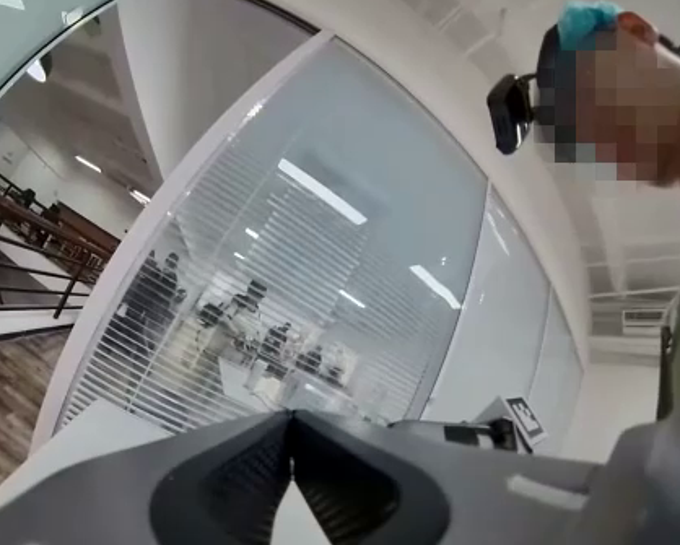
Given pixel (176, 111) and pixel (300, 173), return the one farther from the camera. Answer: Pixel (176, 111), it's more distant.
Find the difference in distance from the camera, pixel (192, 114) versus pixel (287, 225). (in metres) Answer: Estimated 0.81 m.
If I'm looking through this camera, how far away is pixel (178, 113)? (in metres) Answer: 1.50 m, roughly.
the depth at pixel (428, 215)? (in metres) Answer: It's about 0.99 m away.
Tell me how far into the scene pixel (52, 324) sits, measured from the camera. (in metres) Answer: That's 1.38 m.
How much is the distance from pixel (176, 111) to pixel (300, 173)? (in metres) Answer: They're about 1.67 m apart.
